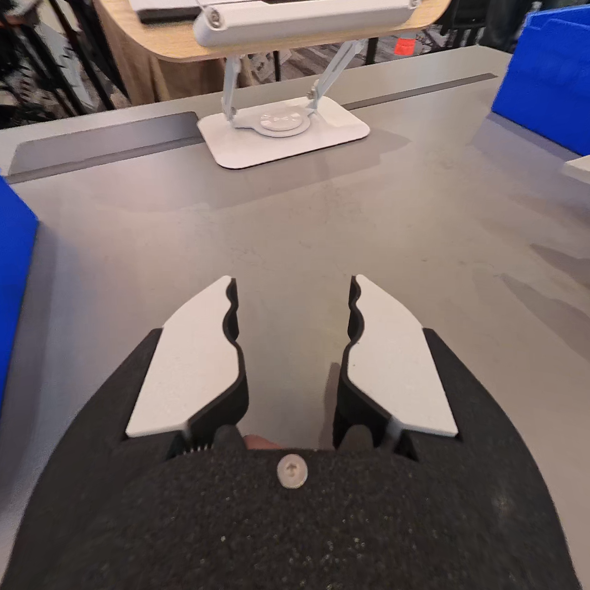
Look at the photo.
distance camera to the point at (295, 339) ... 7.4in
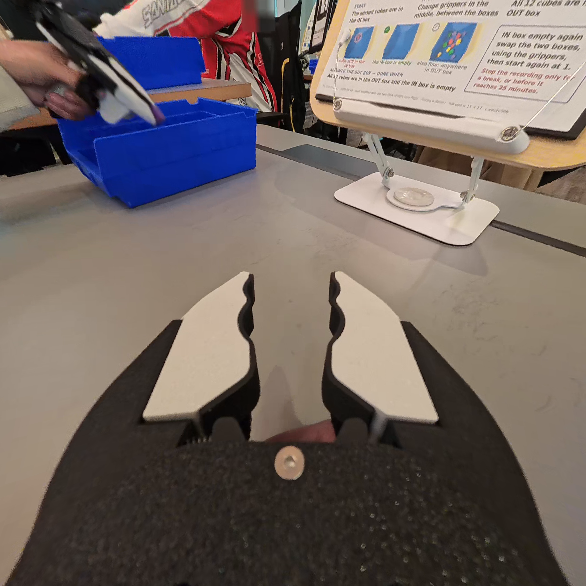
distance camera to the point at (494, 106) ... 9.1in
